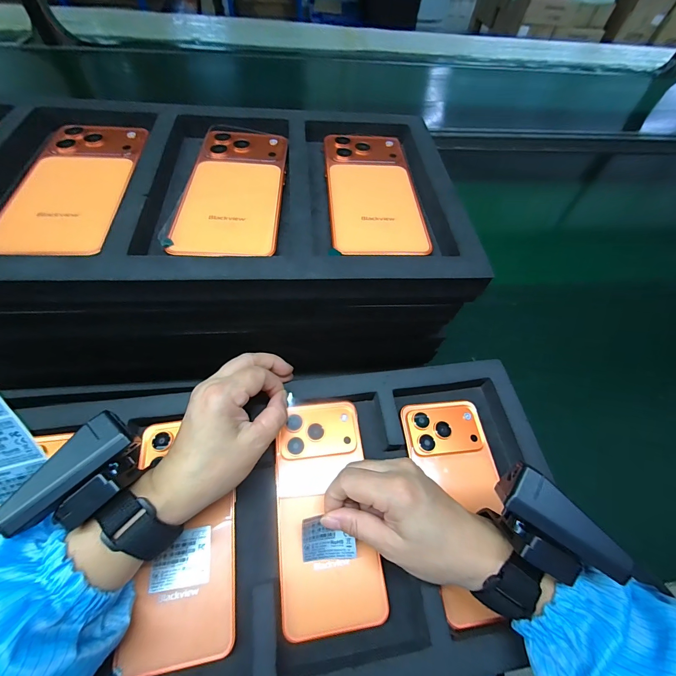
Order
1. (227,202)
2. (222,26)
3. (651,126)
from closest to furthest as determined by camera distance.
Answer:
(227,202), (222,26), (651,126)

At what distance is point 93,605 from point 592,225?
6.859 ft

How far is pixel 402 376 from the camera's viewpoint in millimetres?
308

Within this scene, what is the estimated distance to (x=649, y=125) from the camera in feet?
5.944

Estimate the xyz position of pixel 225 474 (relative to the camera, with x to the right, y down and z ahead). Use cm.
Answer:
(-7.5, 9.2, 21.4)

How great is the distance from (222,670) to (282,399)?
180 millimetres

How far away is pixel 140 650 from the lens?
0.685ft

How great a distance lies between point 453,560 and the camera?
201mm

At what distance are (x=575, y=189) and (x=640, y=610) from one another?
1.850 metres

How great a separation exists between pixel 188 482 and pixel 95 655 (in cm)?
9.3

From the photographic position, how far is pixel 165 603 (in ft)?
0.723

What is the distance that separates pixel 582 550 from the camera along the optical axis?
184 millimetres

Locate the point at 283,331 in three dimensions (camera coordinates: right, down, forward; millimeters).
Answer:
(-44, -5, 255)

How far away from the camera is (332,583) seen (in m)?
0.234

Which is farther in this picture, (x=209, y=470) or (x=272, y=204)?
(x=272, y=204)

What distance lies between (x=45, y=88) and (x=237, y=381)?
3.922 ft

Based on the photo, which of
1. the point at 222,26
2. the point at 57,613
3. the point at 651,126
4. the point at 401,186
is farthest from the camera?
the point at 651,126

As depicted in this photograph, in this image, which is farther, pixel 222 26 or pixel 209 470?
pixel 222 26

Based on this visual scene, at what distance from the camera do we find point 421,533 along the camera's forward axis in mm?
202

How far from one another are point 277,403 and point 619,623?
0.784 ft

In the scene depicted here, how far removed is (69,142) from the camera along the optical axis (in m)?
0.272

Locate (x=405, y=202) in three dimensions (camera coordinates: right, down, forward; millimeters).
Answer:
(56, -113, 266)

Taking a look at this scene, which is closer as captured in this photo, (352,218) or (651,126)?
(352,218)
